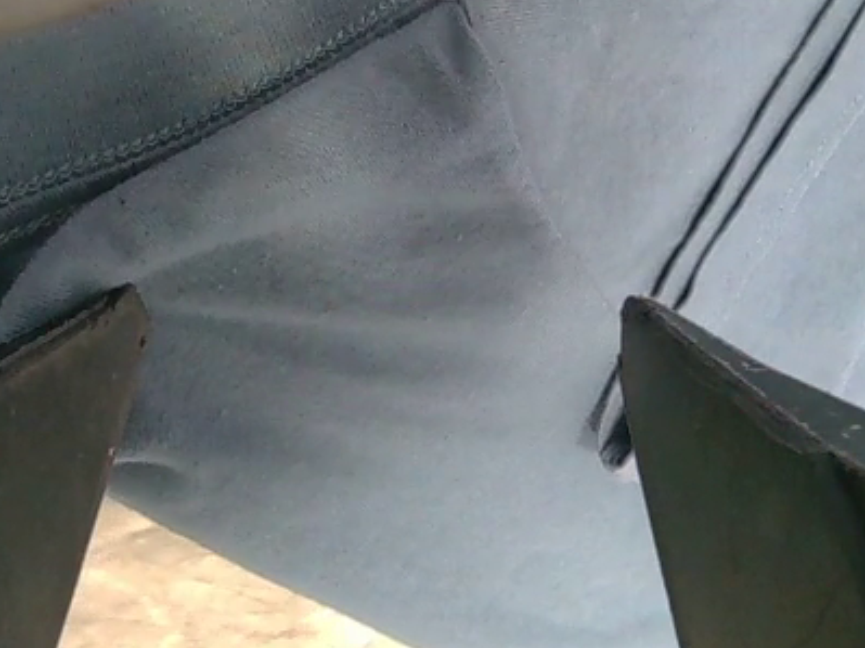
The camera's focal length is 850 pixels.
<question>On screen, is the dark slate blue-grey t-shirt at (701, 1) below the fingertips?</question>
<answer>no</answer>
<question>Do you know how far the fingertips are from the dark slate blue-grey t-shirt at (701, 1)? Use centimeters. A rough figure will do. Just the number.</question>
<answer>9</answer>
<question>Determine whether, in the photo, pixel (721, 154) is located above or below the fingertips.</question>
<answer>above</answer>
